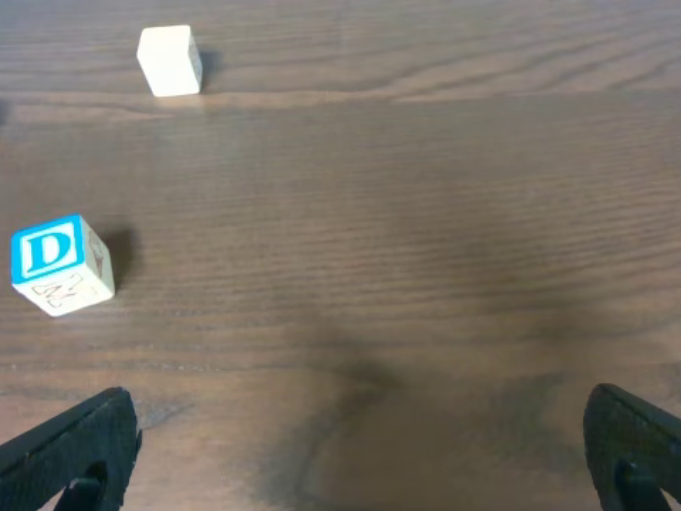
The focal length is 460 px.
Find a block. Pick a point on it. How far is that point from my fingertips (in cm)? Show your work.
Where the fingertips would meet: pixel (352, 422), depth ~ 9.5 cm
Block: pixel (63, 277), depth ~ 19.4 cm
Ahead = object depth - fingertip depth = 19.4 - 9.5 = 9.9 cm
Right of the fingertips ~ -12.3 cm
Down from the fingertips ~ -2.5 cm
Straight-line distance = sqrt(ahead**2 + right**2 + down**2) = sqrt(9.9**2 + (-12.3)**2 + (-2.5)**2) = 16.0 cm
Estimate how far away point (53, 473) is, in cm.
7.3
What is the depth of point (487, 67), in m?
0.311
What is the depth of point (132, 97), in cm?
29.6
